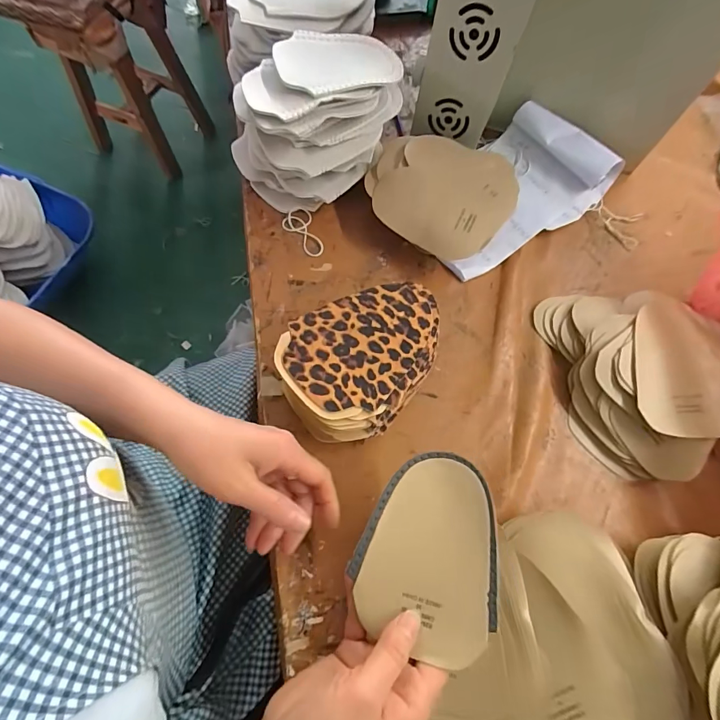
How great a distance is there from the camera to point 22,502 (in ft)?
0.635

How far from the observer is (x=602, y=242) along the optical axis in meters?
0.484

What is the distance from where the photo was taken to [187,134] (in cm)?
136.1

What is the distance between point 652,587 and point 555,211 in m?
0.393

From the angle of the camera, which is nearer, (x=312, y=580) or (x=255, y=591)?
(x=312, y=580)

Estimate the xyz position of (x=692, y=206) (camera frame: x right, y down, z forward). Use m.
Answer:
(0.417, -0.192, 0.500)

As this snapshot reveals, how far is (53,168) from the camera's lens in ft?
4.397

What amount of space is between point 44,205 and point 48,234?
0.329ft

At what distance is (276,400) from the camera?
15.36 inches

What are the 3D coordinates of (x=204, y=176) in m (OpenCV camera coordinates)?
(-0.551, -0.651, 1.412)

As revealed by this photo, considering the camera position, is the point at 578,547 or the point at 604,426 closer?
the point at 578,547

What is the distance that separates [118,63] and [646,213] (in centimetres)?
127.7

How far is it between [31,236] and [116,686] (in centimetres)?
115.1

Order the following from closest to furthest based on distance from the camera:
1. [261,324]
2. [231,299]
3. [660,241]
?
1. [261,324]
2. [660,241]
3. [231,299]

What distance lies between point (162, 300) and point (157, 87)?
696mm

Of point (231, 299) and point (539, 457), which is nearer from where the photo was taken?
point (539, 457)

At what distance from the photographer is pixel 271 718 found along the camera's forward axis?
0.816 ft

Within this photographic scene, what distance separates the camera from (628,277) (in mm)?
464

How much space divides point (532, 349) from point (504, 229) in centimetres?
14.9

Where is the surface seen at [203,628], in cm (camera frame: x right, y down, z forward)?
(-15.0, 25.7, 38.2)

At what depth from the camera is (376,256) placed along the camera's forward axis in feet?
1.502

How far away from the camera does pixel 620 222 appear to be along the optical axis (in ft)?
1.626

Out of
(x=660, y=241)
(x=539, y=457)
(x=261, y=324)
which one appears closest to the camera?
(x=539, y=457)
